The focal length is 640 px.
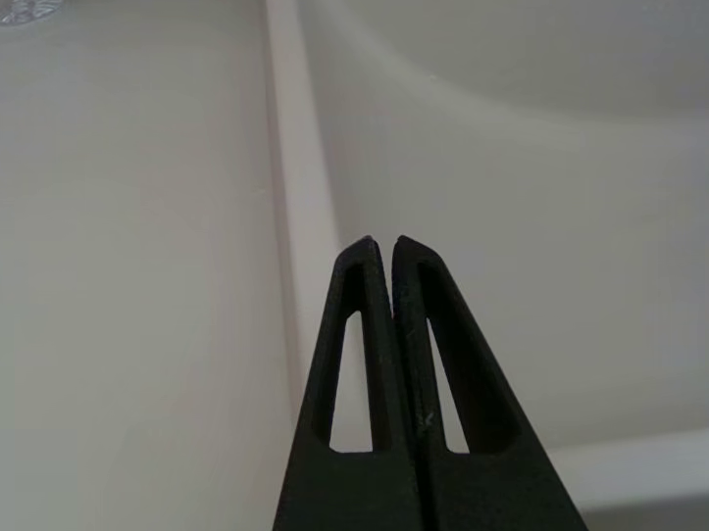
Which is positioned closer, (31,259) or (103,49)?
(31,259)

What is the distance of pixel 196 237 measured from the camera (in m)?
0.29

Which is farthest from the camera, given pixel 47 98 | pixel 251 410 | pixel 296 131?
pixel 47 98

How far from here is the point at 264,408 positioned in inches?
9.19

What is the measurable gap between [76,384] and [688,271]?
1.028 feet

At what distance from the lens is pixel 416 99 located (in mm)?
408

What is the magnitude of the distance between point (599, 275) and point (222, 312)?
0.20 meters

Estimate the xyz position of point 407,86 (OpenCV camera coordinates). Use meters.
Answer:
(0.033, -0.113, 0.407)

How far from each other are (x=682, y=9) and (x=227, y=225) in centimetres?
32.2

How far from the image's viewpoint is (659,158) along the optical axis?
41.6 centimetres

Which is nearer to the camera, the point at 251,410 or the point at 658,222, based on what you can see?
the point at 251,410

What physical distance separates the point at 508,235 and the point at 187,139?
18.6cm

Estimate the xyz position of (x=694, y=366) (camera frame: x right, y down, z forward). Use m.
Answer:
(0.164, 0.049, 0.307)

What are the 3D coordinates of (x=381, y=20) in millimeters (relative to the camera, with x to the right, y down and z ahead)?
(16, -150, 392)

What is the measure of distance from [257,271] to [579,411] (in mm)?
159

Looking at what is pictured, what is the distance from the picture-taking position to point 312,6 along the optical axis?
14.26 inches

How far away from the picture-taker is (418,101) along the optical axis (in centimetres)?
40.8

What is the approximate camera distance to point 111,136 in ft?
1.14

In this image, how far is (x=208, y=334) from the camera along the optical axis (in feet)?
0.84

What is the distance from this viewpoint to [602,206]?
1.253 ft

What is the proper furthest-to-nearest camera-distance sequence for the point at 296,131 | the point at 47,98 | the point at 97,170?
the point at 47,98
the point at 97,170
the point at 296,131

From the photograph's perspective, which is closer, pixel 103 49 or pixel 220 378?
pixel 220 378

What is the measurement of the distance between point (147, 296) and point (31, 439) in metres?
0.07
